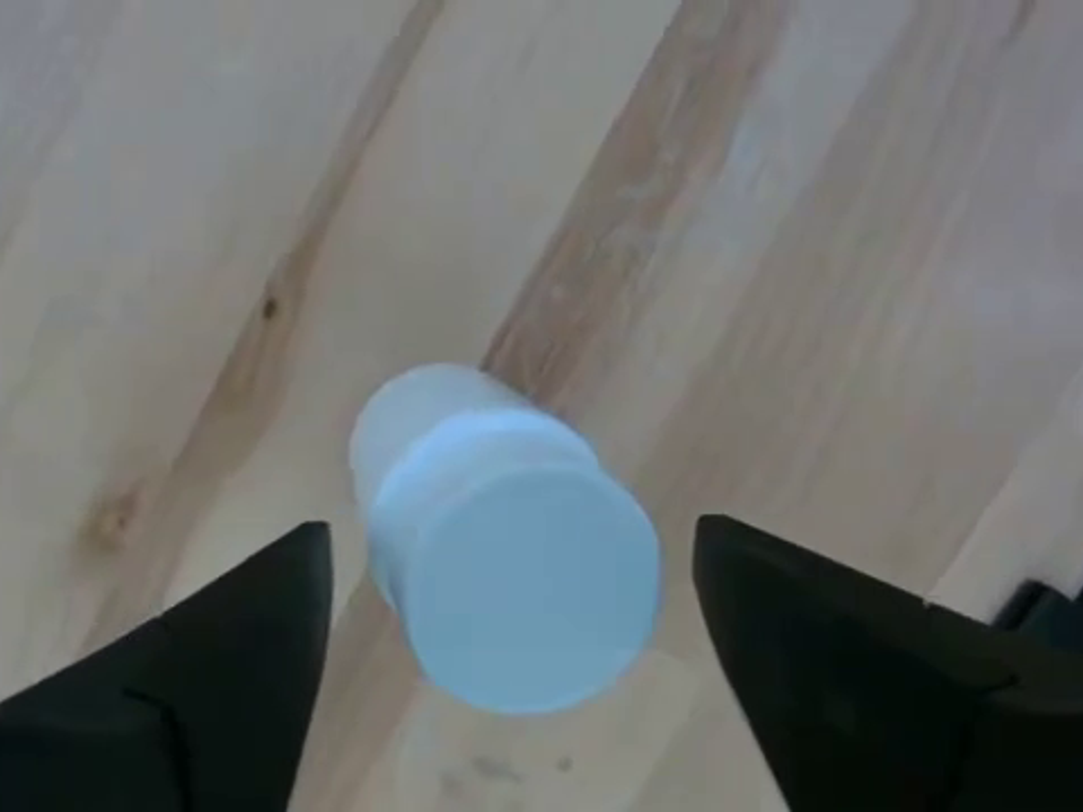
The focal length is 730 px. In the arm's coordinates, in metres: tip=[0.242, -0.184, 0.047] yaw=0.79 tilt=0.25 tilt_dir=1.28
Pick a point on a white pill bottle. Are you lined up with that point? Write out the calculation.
White pill bottle: at (502, 562)
Spot straight below the gripper: (508, 540)
Gap right in the image ~ -0.008 m
Gap up in the image ~ 0.006 m (as if seen from straight overhead; perspective puts the point's pixel below the landing spot)
Image right, in the arm's axes = (cos(yaw), sin(yaw)) = (cos(0.79), sin(0.79)) = (0.704, 0.710)
Image up, in the arm's axes = (-sin(yaw), cos(yaw)) = (-0.710, 0.704)
Move = gap right * image right + gap up * image up = -0.008 * (0.704, 0.710) + 0.006 * (-0.710, 0.704) = (-0.010, -0.001) m
Goal = tip + move = (0.242, -0.184) + (-0.010, -0.001) = (0.232, -0.185) m
Distance to move = sqrt((-0.010)**2 + (-0.001)**2) = 0.010 m
Lined up (within 0.02 m)? 0.010 < 0.02, so yes
